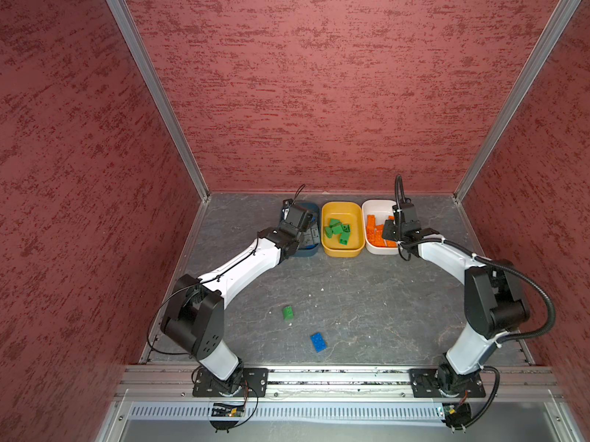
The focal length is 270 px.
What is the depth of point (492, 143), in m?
1.033
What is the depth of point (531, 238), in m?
0.856
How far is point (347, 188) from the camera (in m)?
1.252
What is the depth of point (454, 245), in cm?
60.2
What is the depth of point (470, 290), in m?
0.507
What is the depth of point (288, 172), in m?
1.181
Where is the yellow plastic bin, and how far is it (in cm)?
(350, 213), 113.7 cm
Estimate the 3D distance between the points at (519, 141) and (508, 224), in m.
0.288
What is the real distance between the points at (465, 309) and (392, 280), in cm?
43.9
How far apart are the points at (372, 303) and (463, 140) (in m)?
0.726
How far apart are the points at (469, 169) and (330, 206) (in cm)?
62.1
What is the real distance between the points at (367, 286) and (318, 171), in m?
0.527
